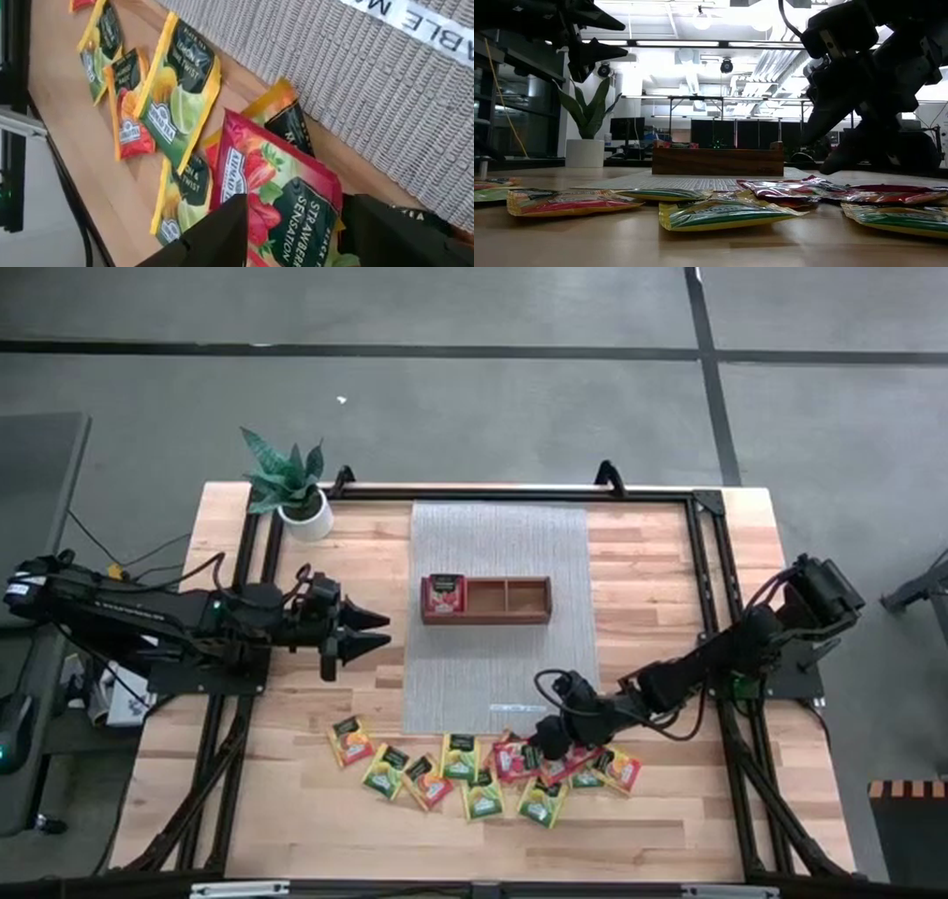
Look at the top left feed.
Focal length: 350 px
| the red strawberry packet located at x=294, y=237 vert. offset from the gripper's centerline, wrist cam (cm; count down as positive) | 2.9 |
